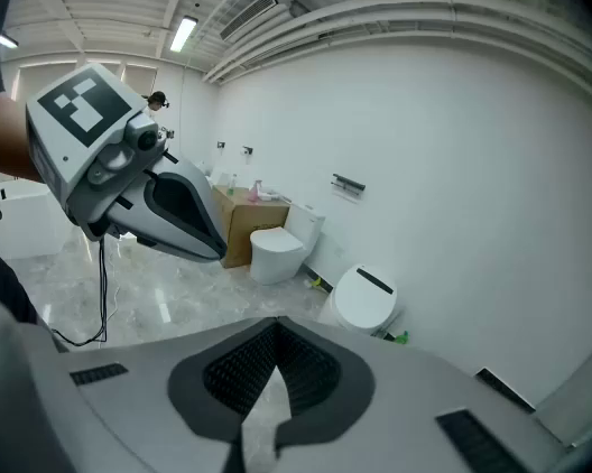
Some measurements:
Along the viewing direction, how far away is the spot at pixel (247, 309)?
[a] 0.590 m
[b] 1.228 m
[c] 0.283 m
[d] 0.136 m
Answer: [b] 1.228 m
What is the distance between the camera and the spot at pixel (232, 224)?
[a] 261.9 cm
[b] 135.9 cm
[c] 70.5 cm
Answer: [b] 135.9 cm
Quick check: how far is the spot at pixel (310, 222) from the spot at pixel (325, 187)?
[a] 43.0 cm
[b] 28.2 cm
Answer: [a] 43.0 cm
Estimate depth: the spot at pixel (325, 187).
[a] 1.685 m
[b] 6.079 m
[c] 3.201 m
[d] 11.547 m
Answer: [a] 1.685 m
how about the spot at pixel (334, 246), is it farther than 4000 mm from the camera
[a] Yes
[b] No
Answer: [b] No
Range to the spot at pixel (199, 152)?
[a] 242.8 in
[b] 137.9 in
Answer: [b] 137.9 in
